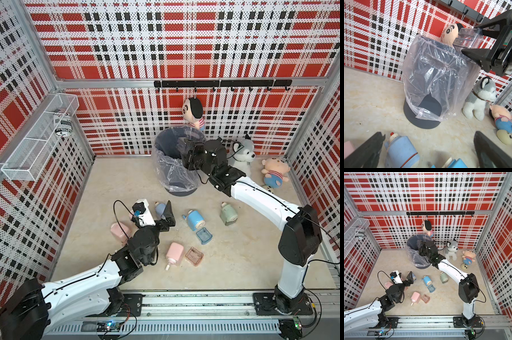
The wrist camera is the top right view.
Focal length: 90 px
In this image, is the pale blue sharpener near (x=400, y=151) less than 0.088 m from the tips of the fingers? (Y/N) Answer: N
